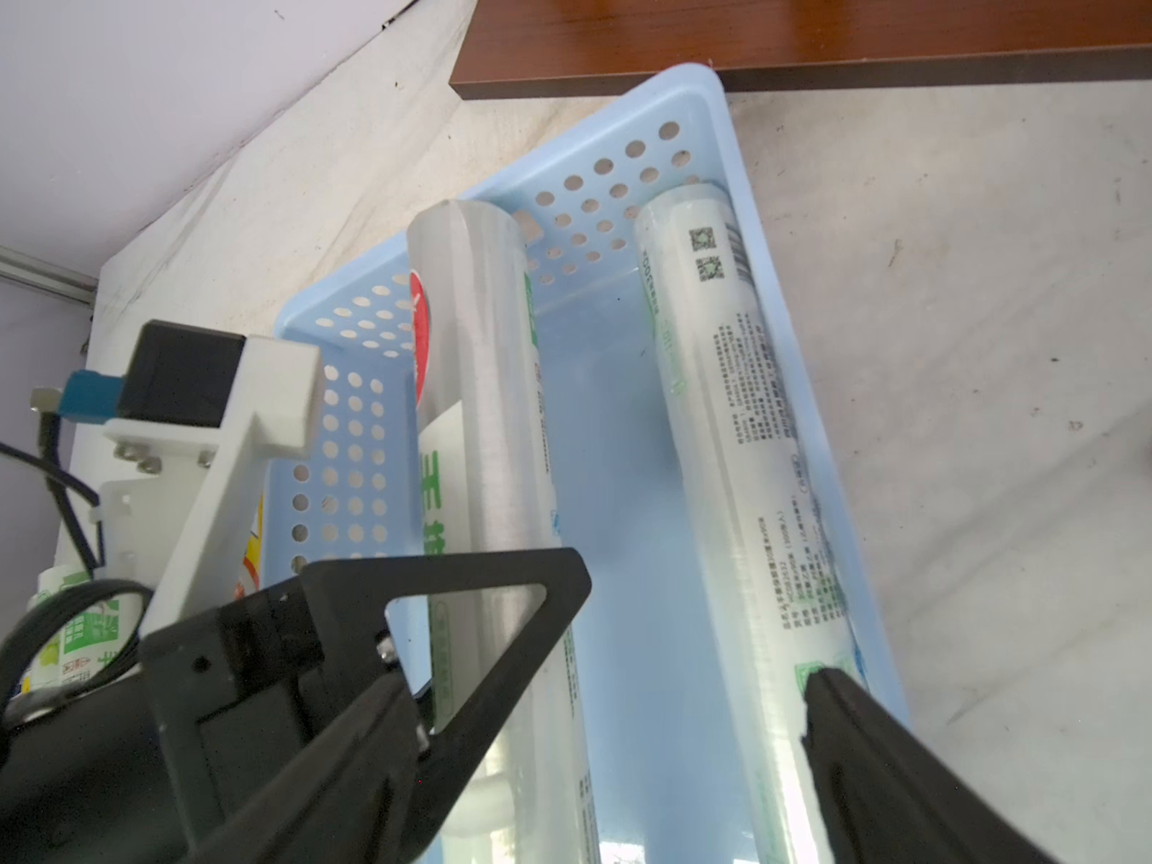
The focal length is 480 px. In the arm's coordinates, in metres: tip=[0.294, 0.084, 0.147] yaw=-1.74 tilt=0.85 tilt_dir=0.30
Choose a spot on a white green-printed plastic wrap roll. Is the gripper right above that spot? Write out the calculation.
White green-printed plastic wrap roll: pixel (780, 616)
Spot straight below the gripper: (726, 639)
Error right in the image ≈ 0.021 m
Error up in the image ≈ 0.010 m
Image right, in the arm's axes = (cos(yaw), sin(yaw)) = (cos(-1.74), sin(-1.74)) = (-0.168, -0.986)
Image up, in the arm's axes = (-sin(yaw), cos(yaw)) = (0.986, -0.168)
Move = error right × image right + error up × image up = 0.021 × (-0.168, -0.986) + 0.010 × (0.986, -0.168) = (0.006, -0.022) m
Target = tip + move = (0.294, 0.084) + (0.006, -0.022) = (0.300, 0.062) m
Distance to move = √(0.006² + (-0.022)²) = 0.023 m
Lined up (within 0.02 m)? 0.023 ≥ 0.02, so no
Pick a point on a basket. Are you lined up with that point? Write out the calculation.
Basket: pixel (343, 505)
Spot straight below the gripper: (726, 639)
Error right in the image ≈ -0.207 m
Error up in the image ≈ 0.053 m
Image right, in the arm's axes = (cos(yaw), sin(yaw)) = (cos(-1.74), sin(-1.74)) = (-0.168, -0.986)
Image up, in the arm's axes = (-sin(yaw), cos(yaw)) = (0.986, -0.168)
Move = error right × image right + error up × image up = -0.207 × (-0.168, -0.986) + 0.053 × (0.986, -0.168) = (0.087, 0.195) m
Target = tip + move = (0.294, 0.084) + (0.087, 0.195) = (0.381, 0.279) m
Distance to move = √(0.087² + 0.195²) = 0.214 m
Lined up (within 0.02 m)? 0.214 ≥ 0.02, so no
